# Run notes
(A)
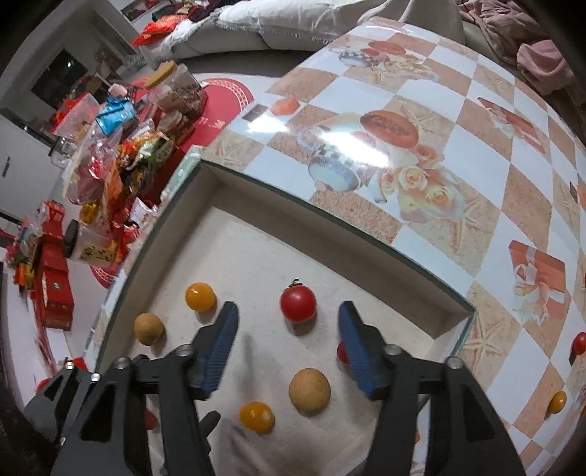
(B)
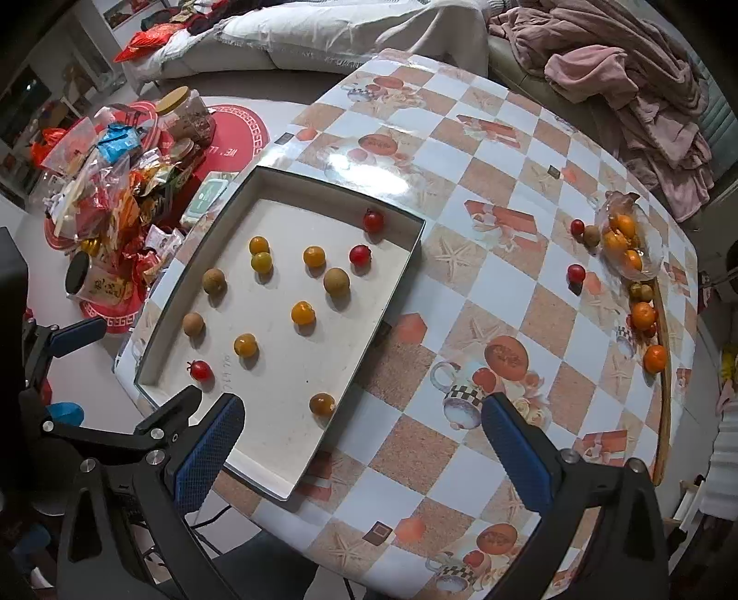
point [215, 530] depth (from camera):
72 cm
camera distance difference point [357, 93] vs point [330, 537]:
13 cm
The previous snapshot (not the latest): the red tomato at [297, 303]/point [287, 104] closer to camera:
The red tomato at [297, 303]
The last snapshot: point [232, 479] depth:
24 cm
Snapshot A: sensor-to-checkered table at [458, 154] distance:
13 cm
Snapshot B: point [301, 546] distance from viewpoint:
22 cm
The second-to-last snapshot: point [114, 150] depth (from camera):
42 cm
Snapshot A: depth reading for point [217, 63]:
123 cm
